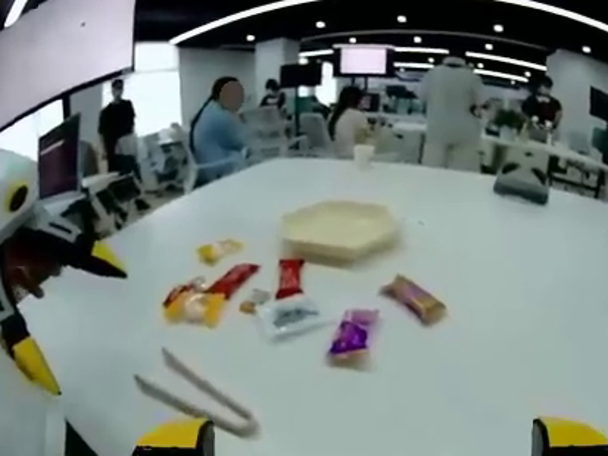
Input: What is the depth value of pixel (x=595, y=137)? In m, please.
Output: ~2.32 m
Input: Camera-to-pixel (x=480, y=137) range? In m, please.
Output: ~2.33 m
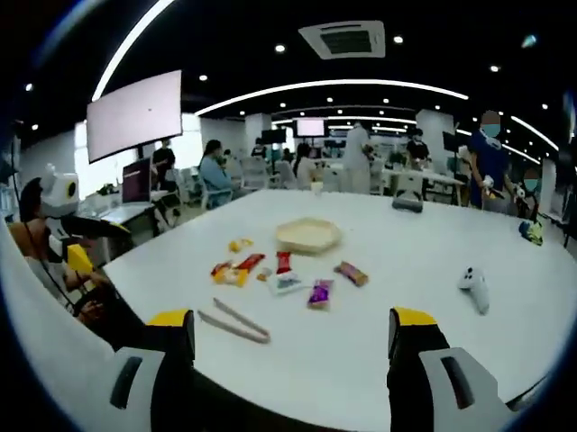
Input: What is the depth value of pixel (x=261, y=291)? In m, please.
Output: ~0.38 m
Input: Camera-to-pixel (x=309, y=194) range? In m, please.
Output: ~1.20 m
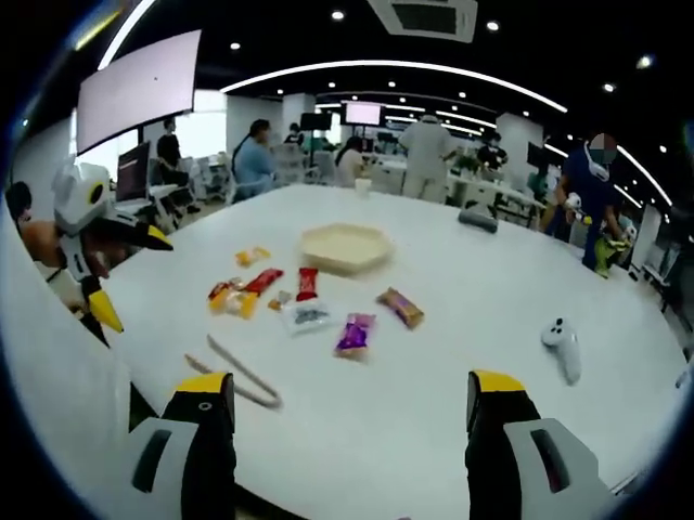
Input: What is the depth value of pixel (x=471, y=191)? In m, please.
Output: ~2.42 m
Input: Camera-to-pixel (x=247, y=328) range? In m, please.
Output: ~0.31 m
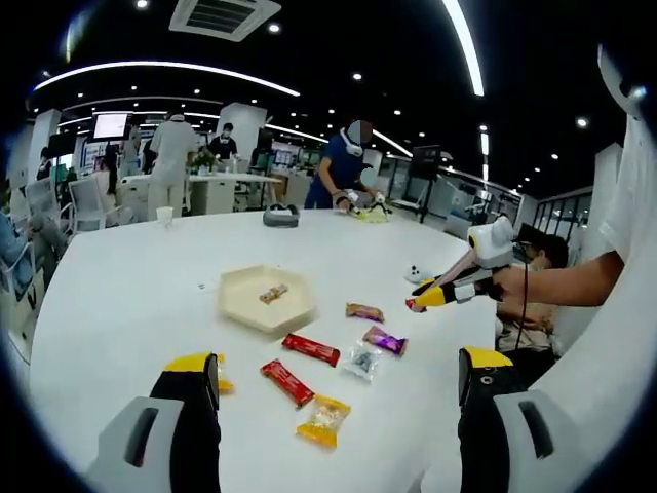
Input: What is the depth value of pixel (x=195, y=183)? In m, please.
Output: ~2.40 m
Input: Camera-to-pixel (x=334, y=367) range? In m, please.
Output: ~0.31 m
